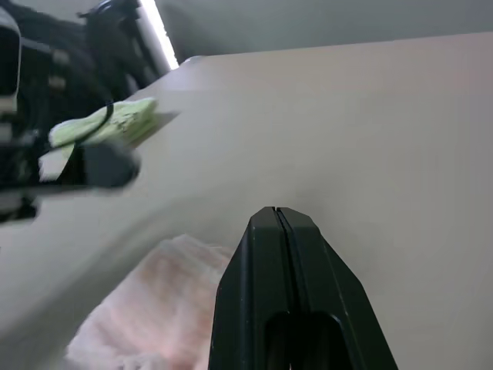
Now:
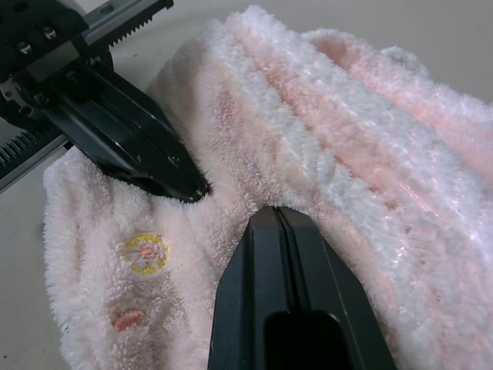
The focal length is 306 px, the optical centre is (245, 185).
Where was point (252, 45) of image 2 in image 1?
[196, 261]
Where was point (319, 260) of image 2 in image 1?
on the gripper
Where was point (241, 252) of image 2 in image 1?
on the gripper
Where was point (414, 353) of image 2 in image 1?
out of view
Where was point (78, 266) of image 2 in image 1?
out of view
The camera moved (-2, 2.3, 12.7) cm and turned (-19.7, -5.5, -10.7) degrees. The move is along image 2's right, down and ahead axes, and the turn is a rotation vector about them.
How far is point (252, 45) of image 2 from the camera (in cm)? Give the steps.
Match in image 1: (196, 261)
Lens distortion: small
With the camera's turn undone = (196, 261) rotated by (19.7, 5.5, 10.7) degrees = (223, 147)
Parallax in y = 147 - 45 = 102 px
Pixels from centre = 147 - 185 = -38 px
Depth = (focal length × move down - pixels from centre × move ahead) / parallax = (306 × 2.3 - (-38) × 12.7) / 102 = (703.8 - (-482.6)) / 102 = 1186.4 / 102 = 11.6 cm
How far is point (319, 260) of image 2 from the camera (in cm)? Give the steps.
Match in image 1: it moves with the camera, so can't triangulate
Depth ≈ 6.6 cm
